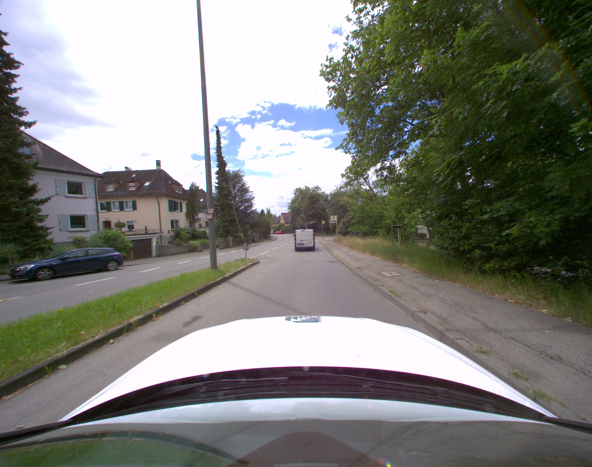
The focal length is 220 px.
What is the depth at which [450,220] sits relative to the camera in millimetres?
7214

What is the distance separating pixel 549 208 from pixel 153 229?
36.2 metres

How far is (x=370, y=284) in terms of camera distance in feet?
20.8

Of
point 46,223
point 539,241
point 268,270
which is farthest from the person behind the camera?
point 46,223

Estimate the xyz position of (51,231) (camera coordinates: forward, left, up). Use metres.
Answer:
(15.06, 16.87, 0.02)

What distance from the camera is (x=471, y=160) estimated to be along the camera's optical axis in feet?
18.7

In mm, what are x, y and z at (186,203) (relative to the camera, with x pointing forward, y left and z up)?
(36485, 18731, 4655)

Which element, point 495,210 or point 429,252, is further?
point 429,252

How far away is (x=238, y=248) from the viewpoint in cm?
2787

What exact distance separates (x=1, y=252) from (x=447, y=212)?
21969 mm

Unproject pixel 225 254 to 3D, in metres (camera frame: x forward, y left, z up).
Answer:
(19.87, 6.69, -1.98)

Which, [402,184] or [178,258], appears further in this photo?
[178,258]

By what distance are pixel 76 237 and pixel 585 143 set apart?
2420cm

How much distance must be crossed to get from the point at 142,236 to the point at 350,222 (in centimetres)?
2366

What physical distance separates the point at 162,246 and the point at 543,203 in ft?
93.7

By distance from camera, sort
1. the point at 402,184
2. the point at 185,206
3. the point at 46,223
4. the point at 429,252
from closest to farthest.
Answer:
the point at 429,252, the point at 402,184, the point at 46,223, the point at 185,206

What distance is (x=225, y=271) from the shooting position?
8.08 metres

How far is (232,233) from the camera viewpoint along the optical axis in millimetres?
32582

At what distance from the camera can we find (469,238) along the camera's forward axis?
5960 mm

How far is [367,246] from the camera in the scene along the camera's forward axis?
14.0 metres

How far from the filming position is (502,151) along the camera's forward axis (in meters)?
4.56

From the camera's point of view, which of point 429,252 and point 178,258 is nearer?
point 429,252

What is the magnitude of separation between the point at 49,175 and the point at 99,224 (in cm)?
471
